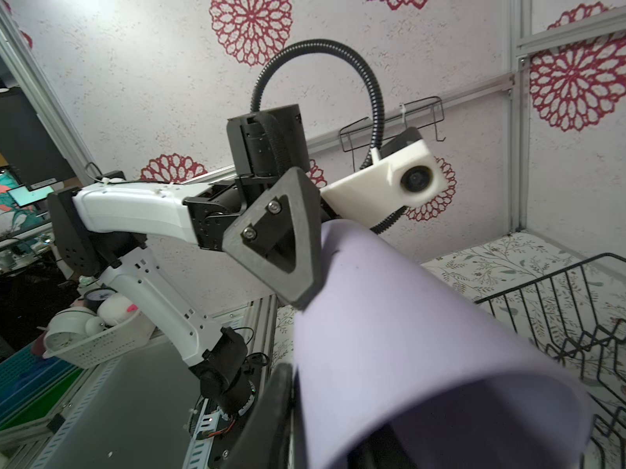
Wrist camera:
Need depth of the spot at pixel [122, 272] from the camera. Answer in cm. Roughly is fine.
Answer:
Looks like 38 cm.
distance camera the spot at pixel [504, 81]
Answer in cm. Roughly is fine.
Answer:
Looks like 60 cm.
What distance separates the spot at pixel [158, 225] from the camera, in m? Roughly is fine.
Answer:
0.32 m.
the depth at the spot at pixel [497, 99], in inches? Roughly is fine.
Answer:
The camera is 25 in from the spot at pixel [497, 99].
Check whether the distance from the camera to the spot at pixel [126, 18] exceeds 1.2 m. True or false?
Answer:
False.
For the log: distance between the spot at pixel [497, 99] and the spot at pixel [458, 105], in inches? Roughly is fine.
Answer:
Around 4 in, point to point.
